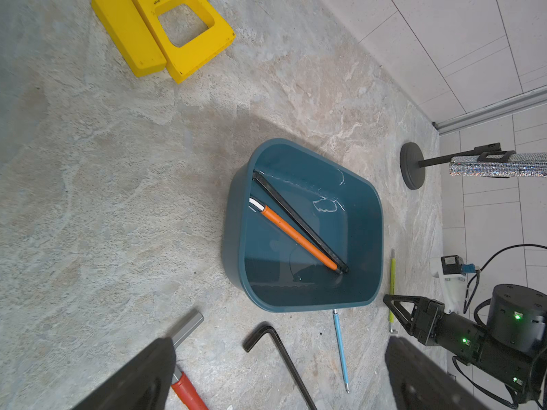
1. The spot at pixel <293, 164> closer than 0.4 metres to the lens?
yes
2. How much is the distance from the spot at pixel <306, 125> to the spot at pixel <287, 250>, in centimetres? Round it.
roughly 18 centimetres
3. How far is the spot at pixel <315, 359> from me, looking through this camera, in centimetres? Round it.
roughly 32 centimetres
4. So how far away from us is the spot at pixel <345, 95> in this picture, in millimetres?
roughly 433 millimetres
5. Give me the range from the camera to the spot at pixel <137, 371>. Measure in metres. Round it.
roughly 0.07 metres
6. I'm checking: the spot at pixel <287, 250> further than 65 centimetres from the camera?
no
